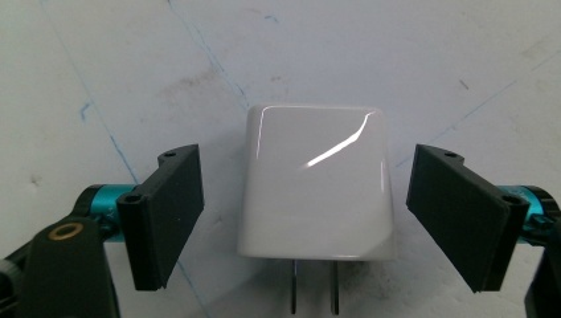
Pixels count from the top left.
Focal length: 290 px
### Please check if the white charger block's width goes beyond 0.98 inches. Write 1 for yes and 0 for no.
1

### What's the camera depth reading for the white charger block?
3.3 inches

